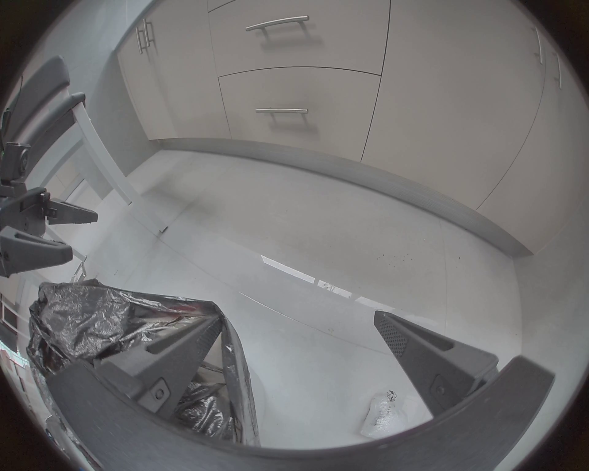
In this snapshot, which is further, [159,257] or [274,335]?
[159,257]

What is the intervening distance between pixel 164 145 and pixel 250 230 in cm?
101.1

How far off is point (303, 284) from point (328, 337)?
0.115 metres

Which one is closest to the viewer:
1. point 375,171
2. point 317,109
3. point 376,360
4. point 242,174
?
point 376,360

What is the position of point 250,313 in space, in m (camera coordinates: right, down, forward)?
(-0.087, 0.153, 0.288)

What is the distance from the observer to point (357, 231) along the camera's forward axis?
0.397 m

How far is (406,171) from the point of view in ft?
1.143

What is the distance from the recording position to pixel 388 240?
381 mm

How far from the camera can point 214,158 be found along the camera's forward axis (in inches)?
25.61

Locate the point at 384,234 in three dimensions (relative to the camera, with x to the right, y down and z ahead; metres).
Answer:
(0.240, -0.003, 0.392)

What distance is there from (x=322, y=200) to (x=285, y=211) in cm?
11.8

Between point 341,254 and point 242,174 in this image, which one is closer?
point 341,254

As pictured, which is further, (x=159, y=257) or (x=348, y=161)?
(x=348, y=161)

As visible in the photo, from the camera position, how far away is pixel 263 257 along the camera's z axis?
359 mm

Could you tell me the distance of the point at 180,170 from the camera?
0.612 meters

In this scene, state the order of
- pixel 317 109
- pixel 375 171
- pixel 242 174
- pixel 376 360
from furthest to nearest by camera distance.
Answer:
pixel 242 174, pixel 375 171, pixel 317 109, pixel 376 360

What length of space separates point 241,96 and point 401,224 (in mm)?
603

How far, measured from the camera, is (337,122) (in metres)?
0.338

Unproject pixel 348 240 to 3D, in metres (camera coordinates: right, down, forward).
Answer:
(0.133, 0.011, 0.383)

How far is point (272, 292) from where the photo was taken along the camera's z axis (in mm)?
313

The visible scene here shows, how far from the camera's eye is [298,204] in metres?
0.457

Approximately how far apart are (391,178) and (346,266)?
320 millimetres

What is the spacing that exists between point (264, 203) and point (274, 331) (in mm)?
336
